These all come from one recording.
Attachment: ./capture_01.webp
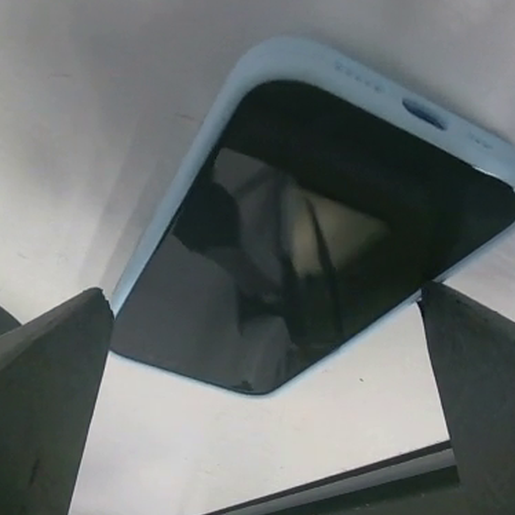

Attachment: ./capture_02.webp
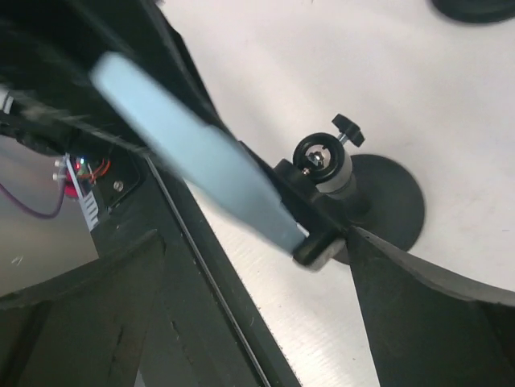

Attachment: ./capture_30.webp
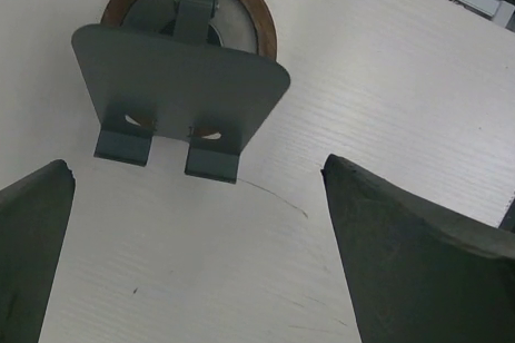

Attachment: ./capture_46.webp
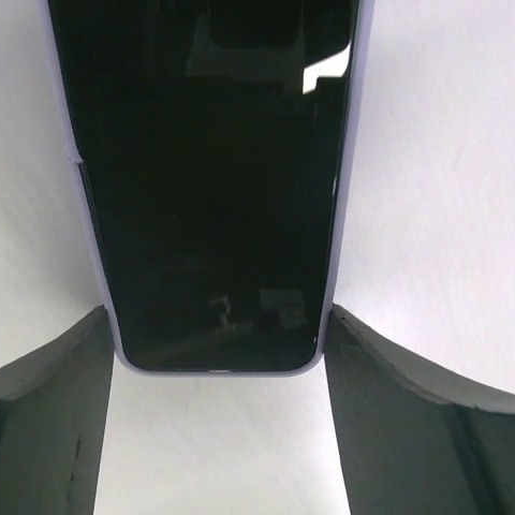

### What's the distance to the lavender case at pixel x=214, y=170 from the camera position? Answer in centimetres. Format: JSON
{"estimate_cm": 10.6}

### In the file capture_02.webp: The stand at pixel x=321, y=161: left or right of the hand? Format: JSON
{"estimate": "right"}

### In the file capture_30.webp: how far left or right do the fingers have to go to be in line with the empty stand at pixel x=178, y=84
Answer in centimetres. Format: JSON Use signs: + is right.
{"right_cm": -0.7}

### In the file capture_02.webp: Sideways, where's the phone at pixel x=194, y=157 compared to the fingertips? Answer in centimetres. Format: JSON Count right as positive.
{"right_cm": -1.6}

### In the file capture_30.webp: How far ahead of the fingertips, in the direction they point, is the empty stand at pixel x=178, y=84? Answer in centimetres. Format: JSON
{"estimate_cm": 1.9}

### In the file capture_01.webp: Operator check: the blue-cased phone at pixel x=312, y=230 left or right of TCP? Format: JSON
{"estimate": "right"}

